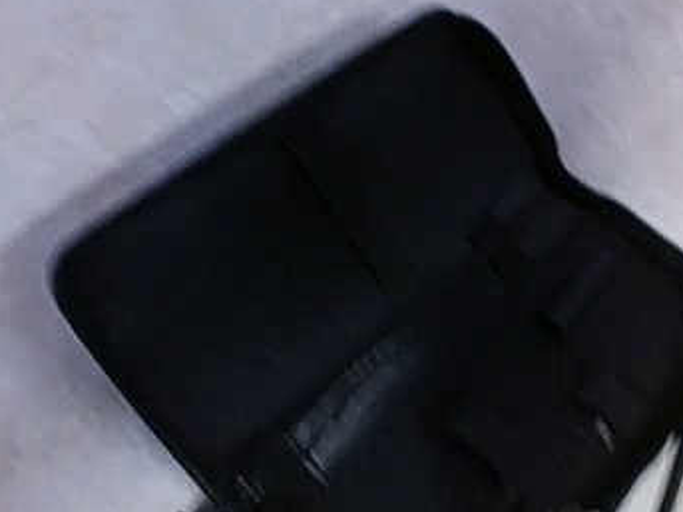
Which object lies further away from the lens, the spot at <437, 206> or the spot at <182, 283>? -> I'd go with the spot at <437, 206>.
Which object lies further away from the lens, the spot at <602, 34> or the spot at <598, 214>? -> I'd go with the spot at <602, 34>.
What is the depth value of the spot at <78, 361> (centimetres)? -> Looks like 25.0cm.
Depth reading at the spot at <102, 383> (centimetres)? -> 24.9cm, roughly.
